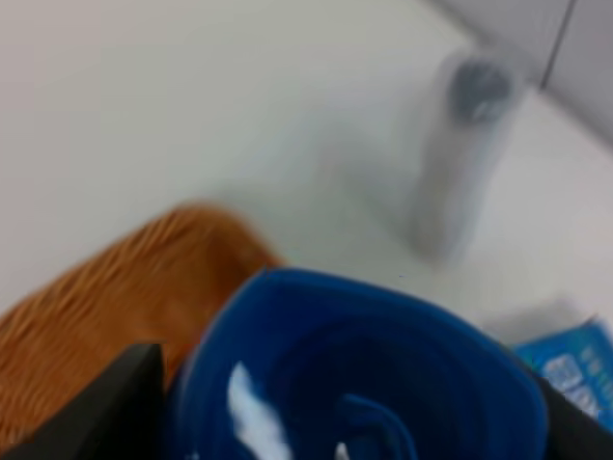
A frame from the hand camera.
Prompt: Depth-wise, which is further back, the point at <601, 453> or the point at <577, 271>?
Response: the point at <577, 271>

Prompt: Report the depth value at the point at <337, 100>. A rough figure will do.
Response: 429 mm

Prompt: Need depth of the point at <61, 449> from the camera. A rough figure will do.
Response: 80 mm

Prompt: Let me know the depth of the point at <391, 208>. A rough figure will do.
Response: 386 mm

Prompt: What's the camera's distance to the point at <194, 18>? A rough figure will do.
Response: 469 mm

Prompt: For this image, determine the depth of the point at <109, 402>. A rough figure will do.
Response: 91 mm

